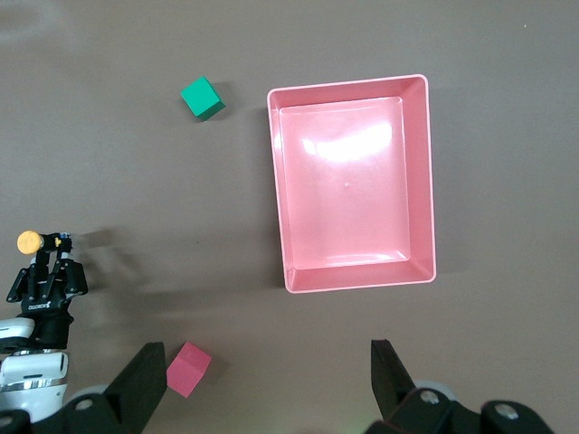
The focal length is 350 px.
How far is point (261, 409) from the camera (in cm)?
70.5
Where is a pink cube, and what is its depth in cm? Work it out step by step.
Pixel: (187, 368)
Opposite edges: (174, 361), (200, 378)
Apparent size = √((200 - 174)² + (378 - 361)²) = 31 px
Physical size ≈ 5.8 cm
Distance from the camera = focal length · physical size / apparent size = 350 · 5.8 / 31 = 65.5 cm
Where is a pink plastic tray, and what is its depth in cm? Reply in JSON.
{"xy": [350, 142], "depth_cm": 62.7}
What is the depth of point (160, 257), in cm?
67.1
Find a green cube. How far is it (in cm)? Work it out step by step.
Pixel: (200, 95)
Opposite edges: (190, 108), (215, 90)
Apparent size = √((215 - 190)² + (108 - 90)²) = 31 px
Physical size ≈ 5.2 cm
Distance from the camera = focal length · physical size / apparent size = 350 · 5.2 / 31 = 58.7 cm
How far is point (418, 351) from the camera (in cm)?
67.6
